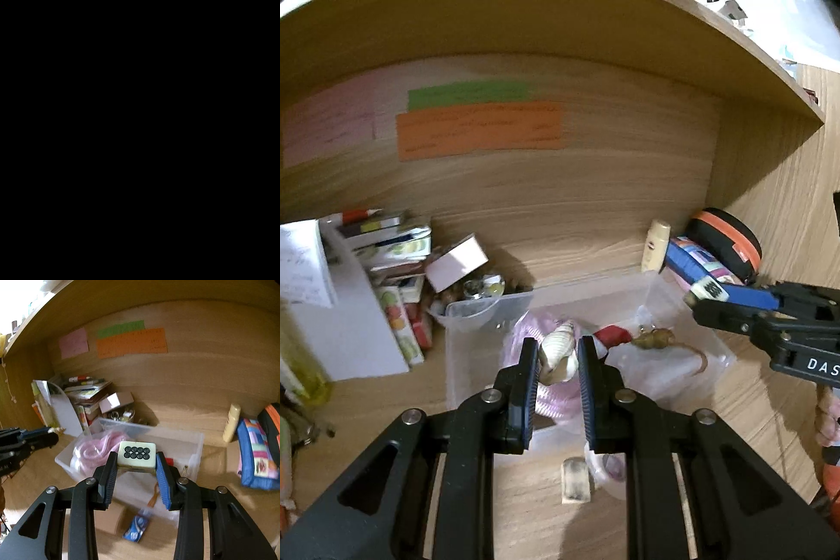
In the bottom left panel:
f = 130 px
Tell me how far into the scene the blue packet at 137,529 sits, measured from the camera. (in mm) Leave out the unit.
159
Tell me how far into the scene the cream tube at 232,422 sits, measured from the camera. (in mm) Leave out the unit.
256
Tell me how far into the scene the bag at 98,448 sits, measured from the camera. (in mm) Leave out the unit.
231
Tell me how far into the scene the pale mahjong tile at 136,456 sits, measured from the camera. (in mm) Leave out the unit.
112
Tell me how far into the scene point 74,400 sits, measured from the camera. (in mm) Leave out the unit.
331
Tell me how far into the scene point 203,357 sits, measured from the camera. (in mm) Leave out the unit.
257
